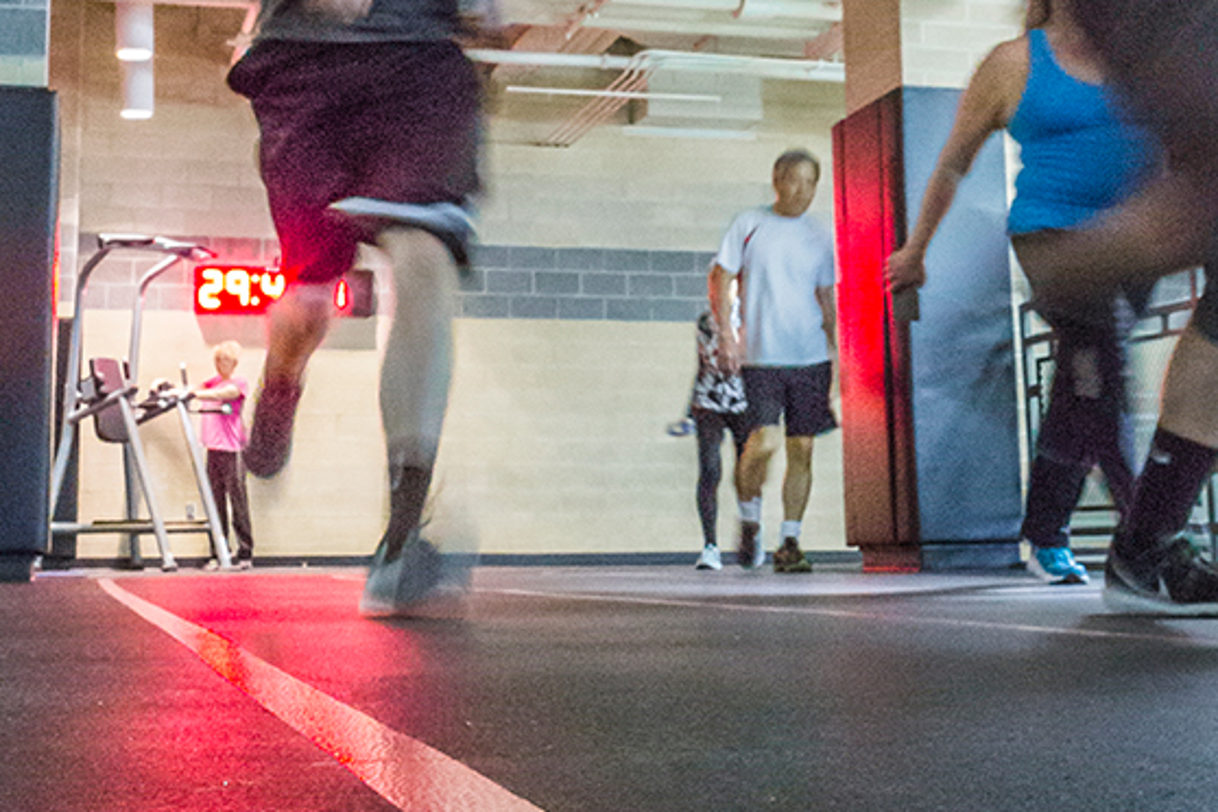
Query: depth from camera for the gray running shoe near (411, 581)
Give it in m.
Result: 3.475 meters from the camera.
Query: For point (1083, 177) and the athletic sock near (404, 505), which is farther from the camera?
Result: It would be point (1083, 177).
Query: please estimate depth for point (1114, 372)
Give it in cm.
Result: Roughly 403.4 centimeters.
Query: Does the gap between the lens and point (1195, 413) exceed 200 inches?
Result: no
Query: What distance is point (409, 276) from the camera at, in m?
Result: 3.412 meters or so.
